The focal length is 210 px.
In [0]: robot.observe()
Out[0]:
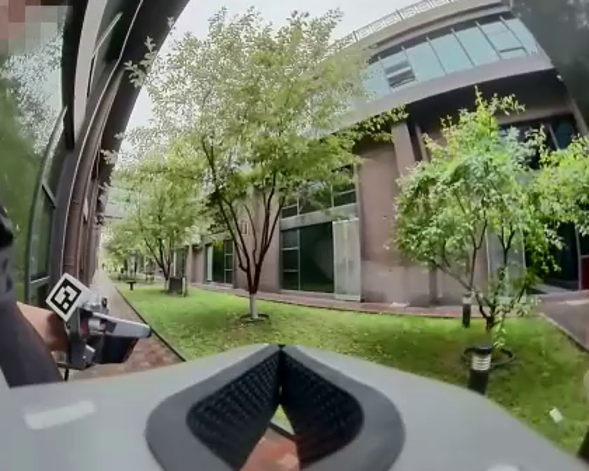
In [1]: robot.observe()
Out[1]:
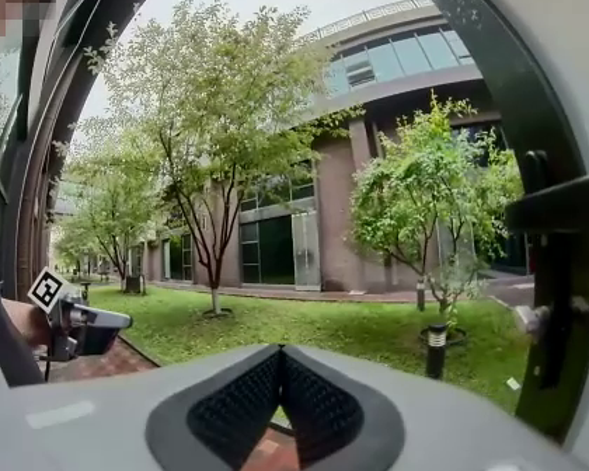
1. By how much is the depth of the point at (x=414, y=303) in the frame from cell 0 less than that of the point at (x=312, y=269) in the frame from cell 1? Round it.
1.7 meters.
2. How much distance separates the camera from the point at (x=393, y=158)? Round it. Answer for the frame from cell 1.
2.8 meters.
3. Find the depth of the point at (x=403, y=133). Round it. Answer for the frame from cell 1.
2.9 meters.
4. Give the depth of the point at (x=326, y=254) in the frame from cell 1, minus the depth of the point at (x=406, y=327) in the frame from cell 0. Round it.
3.2 meters.
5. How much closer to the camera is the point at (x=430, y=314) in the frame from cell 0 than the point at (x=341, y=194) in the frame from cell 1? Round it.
2.5 meters.
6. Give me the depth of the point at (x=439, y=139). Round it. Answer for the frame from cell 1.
2.1 meters.
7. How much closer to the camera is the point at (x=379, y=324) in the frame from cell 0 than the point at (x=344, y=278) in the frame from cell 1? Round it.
2.5 meters.
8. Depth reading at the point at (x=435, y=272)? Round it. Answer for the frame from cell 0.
4.9 meters.
